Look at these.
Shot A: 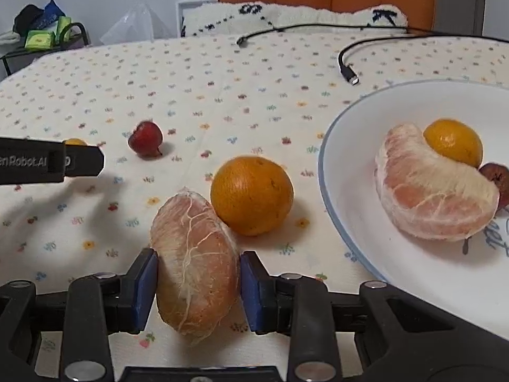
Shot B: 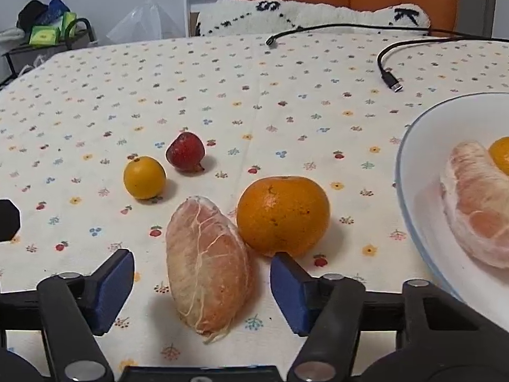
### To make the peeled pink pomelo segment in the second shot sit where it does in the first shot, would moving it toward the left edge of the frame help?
no

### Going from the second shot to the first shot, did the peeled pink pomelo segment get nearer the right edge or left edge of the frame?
right edge

